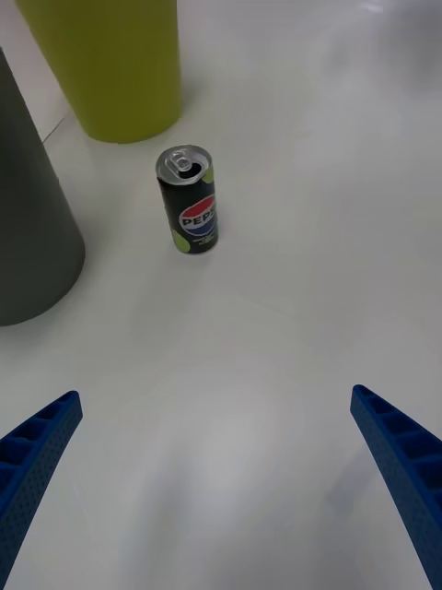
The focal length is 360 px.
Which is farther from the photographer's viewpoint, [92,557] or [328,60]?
[328,60]

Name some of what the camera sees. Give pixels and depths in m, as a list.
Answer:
- gray bin [28, 222]: 0.306 m
- green bin [112, 64]: 0.418 m
- small dark can [189, 210]: 0.344 m

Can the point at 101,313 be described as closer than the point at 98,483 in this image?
No

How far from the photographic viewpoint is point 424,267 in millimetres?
384

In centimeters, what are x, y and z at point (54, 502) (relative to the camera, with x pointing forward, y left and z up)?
(29.4, 13.5, -16.9)

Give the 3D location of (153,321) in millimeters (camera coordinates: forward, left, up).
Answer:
(370, 68, -25)

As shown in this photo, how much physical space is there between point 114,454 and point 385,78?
0.633 metres

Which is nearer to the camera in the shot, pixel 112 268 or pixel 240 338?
pixel 240 338

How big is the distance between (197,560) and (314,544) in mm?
89

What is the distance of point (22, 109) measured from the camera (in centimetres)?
27.1

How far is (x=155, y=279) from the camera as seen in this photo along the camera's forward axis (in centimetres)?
39.4

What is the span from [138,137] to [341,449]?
462mm

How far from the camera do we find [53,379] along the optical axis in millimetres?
346

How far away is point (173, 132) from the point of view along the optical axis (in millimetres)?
516

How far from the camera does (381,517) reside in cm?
27.7

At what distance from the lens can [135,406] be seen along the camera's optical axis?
32.9cm

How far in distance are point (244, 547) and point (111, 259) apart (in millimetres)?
306

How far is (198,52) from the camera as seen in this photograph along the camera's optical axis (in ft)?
2.039
